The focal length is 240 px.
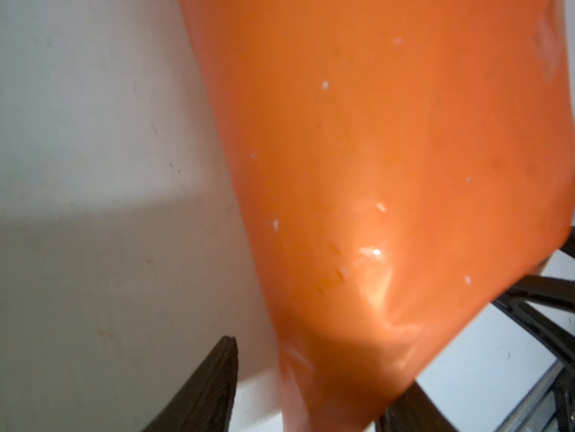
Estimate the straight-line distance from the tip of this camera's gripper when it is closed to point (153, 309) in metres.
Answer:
0.06

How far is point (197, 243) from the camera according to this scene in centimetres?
11.0

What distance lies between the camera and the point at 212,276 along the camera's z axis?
113mm

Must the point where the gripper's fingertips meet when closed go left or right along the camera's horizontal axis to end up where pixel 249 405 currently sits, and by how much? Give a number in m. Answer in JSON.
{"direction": "left", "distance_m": 0.024}

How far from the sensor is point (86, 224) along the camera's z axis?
3.74 inches

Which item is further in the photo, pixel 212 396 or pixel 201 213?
pixel 201 213

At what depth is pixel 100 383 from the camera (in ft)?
0.32

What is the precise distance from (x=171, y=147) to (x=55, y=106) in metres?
0.04

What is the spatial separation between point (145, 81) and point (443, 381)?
258 millimetres

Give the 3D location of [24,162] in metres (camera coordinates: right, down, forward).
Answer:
(-0.090, -0.017, 0.088)

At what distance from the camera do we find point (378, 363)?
0.07 m

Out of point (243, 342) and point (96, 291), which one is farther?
point (243, 342)

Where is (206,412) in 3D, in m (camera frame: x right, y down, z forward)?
(-0.022, 0.051, 0.068)

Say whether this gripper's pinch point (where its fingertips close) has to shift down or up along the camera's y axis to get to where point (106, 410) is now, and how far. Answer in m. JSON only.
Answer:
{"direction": "down", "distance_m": 0.020}

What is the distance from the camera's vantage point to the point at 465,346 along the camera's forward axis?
188mm

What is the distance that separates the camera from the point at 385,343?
6.4cm

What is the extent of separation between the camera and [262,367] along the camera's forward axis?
0.401 feet

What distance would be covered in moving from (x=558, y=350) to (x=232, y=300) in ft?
0.57

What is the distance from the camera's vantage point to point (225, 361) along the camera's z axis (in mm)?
81

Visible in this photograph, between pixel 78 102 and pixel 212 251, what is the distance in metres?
0.07

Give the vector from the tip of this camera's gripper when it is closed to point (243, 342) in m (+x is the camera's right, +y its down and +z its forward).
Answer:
(-0.027, 0.007, 0.025)

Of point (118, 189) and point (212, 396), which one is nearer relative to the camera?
point (212, 396)

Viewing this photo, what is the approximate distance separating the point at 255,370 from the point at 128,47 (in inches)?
5.65

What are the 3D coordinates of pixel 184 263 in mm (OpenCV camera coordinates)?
(-45, 19, 108)
